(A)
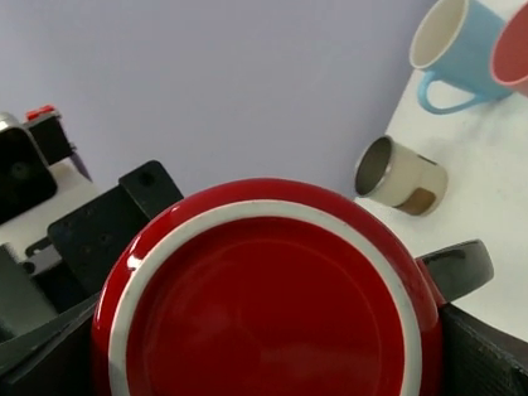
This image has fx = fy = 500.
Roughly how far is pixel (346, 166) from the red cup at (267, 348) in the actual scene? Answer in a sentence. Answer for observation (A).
They're about 71.4 cm apart.

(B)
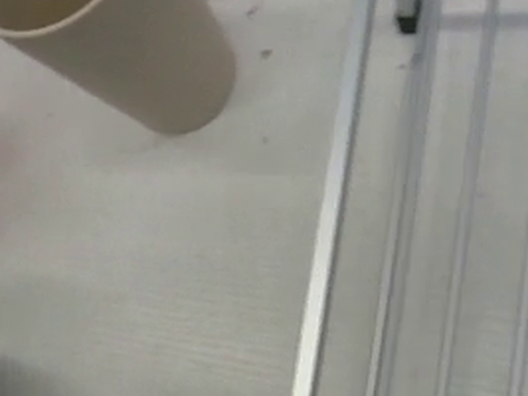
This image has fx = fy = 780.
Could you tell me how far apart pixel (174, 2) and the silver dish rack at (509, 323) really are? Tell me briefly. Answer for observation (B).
About 19.1 cm.

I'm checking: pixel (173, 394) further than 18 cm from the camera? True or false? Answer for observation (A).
False

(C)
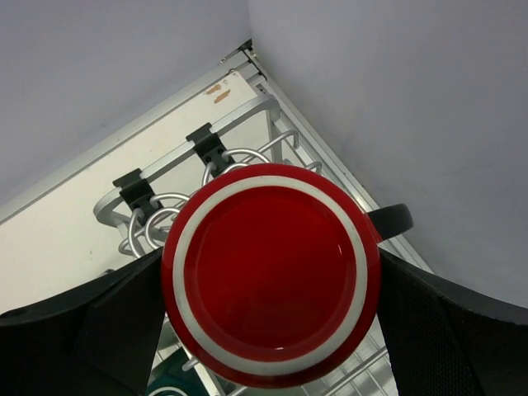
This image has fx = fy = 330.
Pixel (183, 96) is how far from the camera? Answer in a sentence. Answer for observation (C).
That's 51.8 cm.

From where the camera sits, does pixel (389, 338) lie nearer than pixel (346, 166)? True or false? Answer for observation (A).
True

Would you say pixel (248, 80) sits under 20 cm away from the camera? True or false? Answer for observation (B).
False

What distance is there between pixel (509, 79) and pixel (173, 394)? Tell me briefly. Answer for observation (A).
Roughly 38.3 cm in a straight line.

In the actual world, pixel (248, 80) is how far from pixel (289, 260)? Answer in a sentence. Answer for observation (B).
My estimate is 9.9 cm.

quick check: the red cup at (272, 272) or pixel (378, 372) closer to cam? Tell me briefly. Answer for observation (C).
Should be the red cup at (272, 272).

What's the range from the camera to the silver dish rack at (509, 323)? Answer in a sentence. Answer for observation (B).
I'd say 33.1 cm.

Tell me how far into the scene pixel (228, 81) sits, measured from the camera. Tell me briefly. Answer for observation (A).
73.6 cm from the camera.

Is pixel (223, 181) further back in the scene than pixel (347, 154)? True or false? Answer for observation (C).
False

